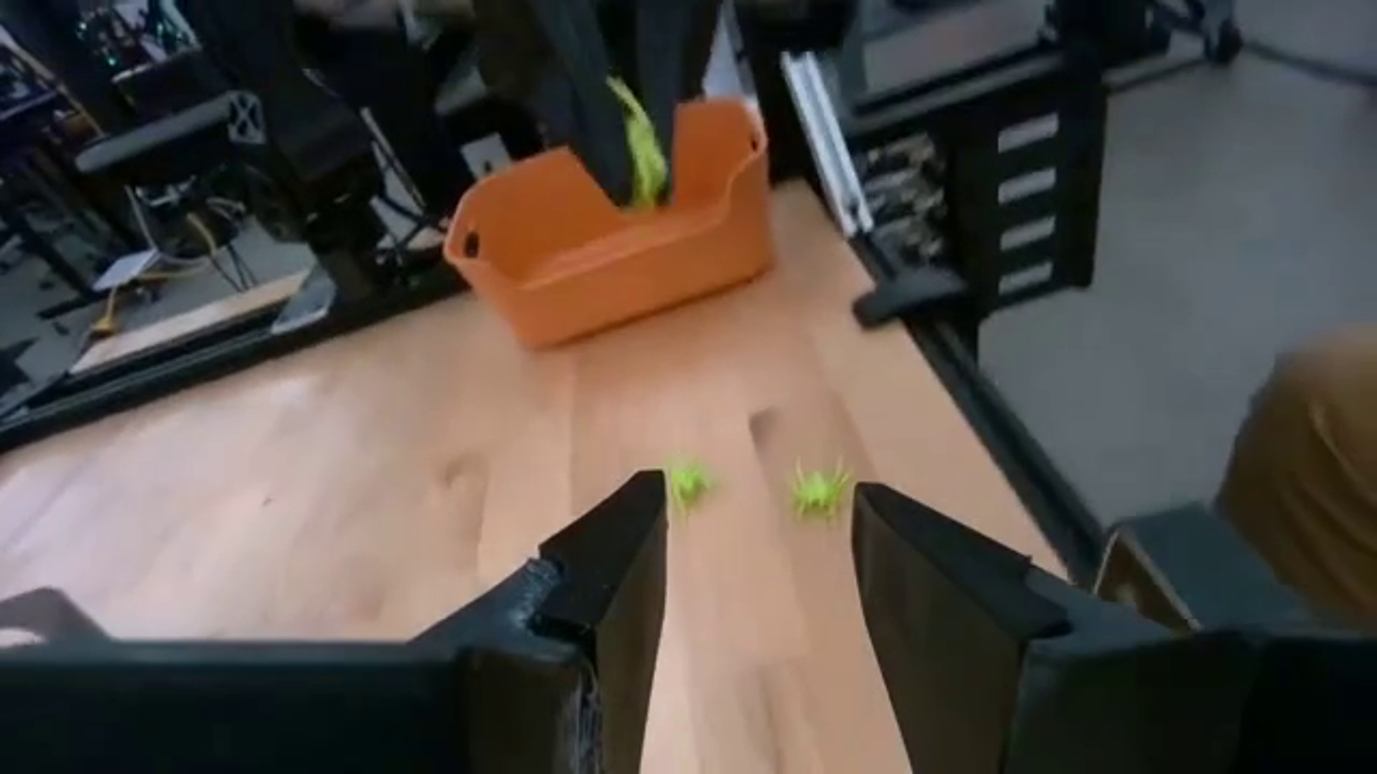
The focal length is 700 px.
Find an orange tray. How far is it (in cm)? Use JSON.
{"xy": [571, 244], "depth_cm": 53.1}
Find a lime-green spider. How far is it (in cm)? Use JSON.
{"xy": [820, 486], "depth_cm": 29.7}
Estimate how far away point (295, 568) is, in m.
0.368
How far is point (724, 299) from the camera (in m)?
0.440
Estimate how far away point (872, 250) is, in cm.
43.4
